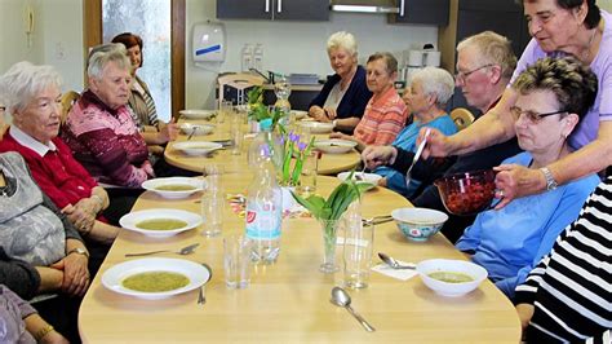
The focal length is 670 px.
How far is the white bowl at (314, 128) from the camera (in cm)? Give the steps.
Opposite edges: (299, 124), (333, 127)
Actual size: about 22.1 cm
Apparent size = sqrt((333 - 299)^2 + (127 - 124)^2) = 34 px
Distance = focal length * actual size / apparent size = 670 * 22.1 / 34 = 435.5 cm
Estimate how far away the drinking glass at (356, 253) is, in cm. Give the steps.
Opposite edges: (360, 217), (353, 288)
Actual size: about 17.7 cm
Apparent size = sqrt((360 - 353)^2 + (288 - 217)^2) = 71 px
Distance = focal length * actual size / apparent size = 670 * 17.7 / 71 = 167.0 cm
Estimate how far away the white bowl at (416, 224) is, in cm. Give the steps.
Opposite edges: (391, 215), (448, 215)
Actual size: about 17.0 cm
Apparent size = 448 - 391 = 57 px
Distance = focal length * actual size / apparent size = 670 * 17.0 / 57 = 199.8 cm
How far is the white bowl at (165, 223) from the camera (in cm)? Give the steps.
Opposite edges: (119, 223), (201, 223)
Actual size: about 25.3 cm
Apparent size = 201 - 119 = 82 px
Distance = focal length * actual size / apparent size = 670 * 25.3 / 82 = 206.7 cm
